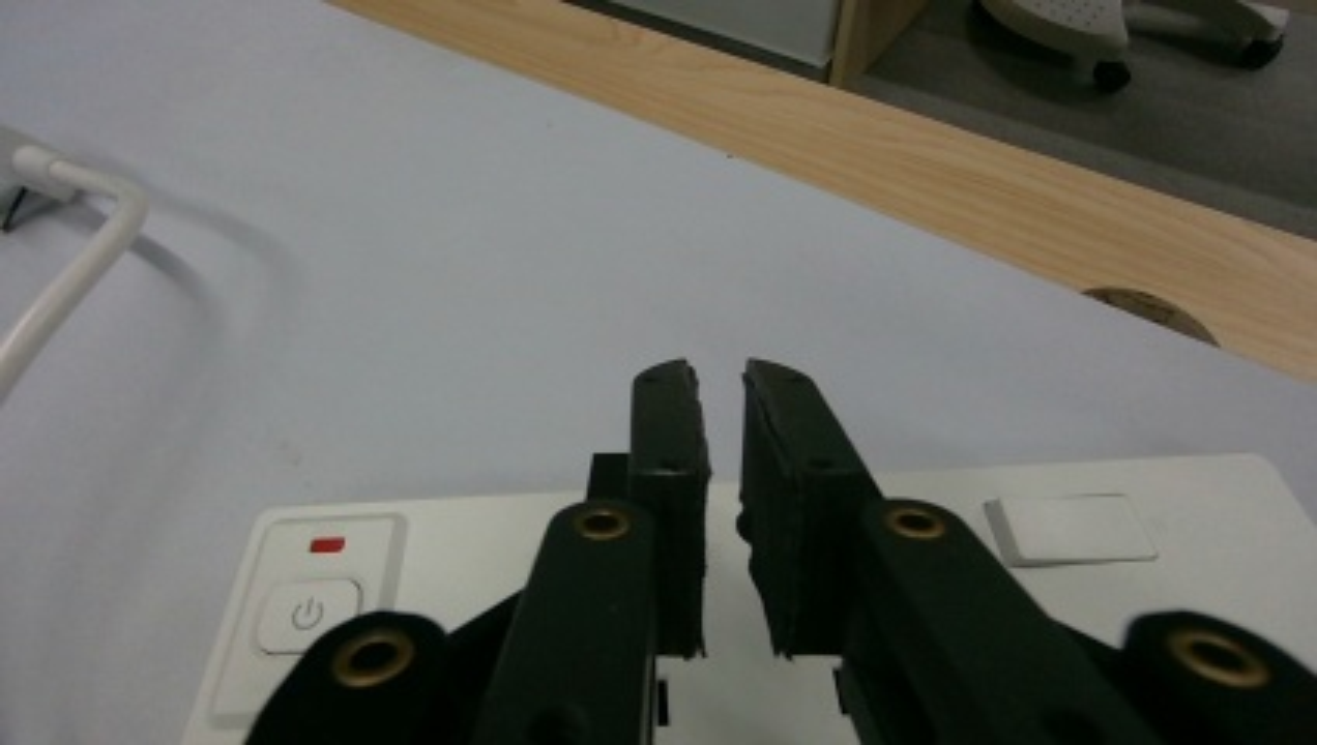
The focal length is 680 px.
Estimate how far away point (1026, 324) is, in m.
0.197
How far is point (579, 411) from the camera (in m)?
0.182
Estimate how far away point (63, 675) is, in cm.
14.5
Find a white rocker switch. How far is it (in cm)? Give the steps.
Pixel: (1070, 529)
Edges: (996, 532), (1142, 527)
Size in the image = √((1142 - 996)² + (532 - 527)²) = 146 px
Actual size ≈ 2.9 cm
Distance from the camera = focal length · actual size / size in the image = 680 · 2.9 / 146 = 13.5 cm
